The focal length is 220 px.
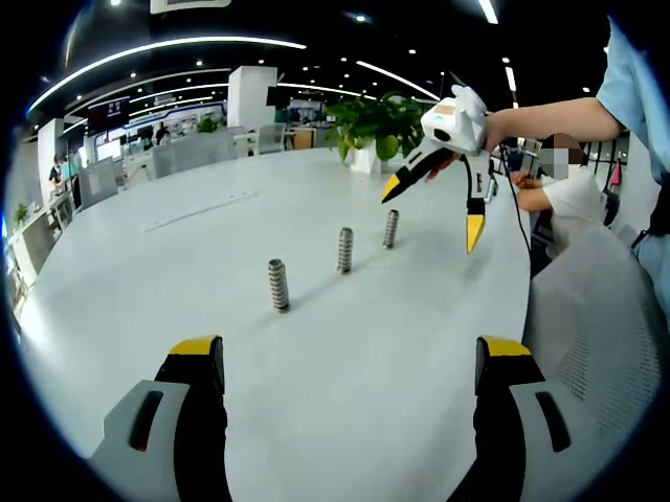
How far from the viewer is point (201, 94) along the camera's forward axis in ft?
13.769

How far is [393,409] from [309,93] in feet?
22.606

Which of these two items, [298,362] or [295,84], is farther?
[295,84]

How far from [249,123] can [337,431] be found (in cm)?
565.7

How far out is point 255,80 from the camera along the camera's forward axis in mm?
3958

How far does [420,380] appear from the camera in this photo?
0.505 feet

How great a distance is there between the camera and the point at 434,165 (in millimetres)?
298

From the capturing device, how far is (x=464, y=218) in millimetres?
467

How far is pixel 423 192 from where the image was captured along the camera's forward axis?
0.604m

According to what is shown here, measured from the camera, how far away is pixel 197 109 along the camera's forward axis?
412.0 cm

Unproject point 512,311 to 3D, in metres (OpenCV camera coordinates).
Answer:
(0.217, 0.086, 0.216)

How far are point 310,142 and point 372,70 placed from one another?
2925 millimetres

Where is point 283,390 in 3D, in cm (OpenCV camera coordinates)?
(-4.8, 11.5, 14.2)

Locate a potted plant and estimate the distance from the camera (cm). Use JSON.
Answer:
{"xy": [367, 116], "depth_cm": 60.8}

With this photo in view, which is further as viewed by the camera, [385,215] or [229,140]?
[229,140]

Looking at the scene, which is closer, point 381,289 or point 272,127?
point 381,289

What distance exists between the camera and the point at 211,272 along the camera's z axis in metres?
0.254

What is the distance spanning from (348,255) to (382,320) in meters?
0.088
